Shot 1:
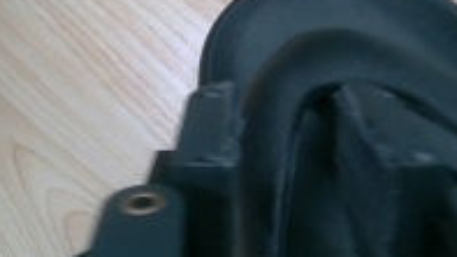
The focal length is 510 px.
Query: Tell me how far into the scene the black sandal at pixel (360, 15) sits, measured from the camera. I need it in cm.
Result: 18.4 cm
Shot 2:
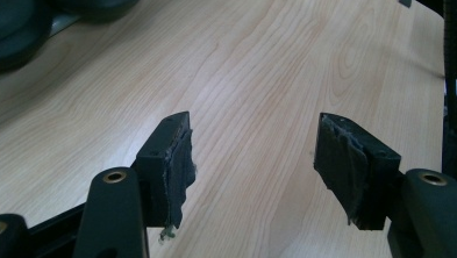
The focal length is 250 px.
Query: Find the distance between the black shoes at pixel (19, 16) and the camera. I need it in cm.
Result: 16.5 cm
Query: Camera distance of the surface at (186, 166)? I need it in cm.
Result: 9.4 cm
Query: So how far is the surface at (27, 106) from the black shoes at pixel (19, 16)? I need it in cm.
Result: 5.9 cm
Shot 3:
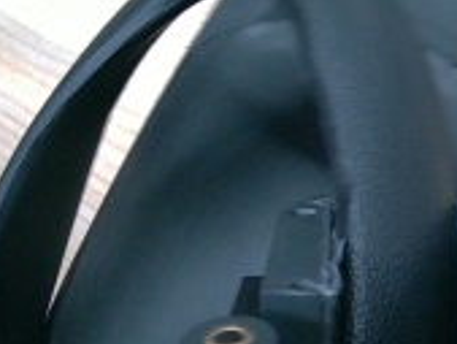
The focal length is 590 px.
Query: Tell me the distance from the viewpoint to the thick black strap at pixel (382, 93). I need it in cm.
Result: 9.1 cm
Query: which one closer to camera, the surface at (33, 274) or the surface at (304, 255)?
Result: the surface at (304, 255)
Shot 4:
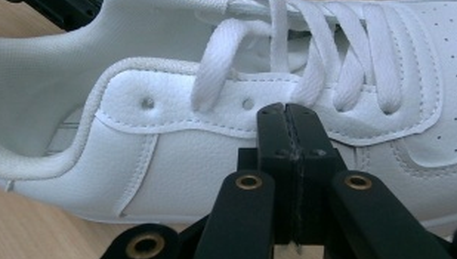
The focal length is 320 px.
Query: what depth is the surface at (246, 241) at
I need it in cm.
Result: 5.5 cm
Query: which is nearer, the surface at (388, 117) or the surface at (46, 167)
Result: the surface at (388, 117)
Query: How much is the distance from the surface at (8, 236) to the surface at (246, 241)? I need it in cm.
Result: 23.6 cm
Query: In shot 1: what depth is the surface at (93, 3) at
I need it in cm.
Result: 25.7 cm
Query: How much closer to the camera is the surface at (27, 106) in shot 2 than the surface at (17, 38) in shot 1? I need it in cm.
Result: 8.3 cm
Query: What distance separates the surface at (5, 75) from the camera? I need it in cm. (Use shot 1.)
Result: 24.8 cm
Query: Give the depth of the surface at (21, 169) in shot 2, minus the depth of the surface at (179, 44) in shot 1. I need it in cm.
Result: -7.2 cm
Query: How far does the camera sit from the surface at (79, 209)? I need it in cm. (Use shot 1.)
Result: 20.1 cm
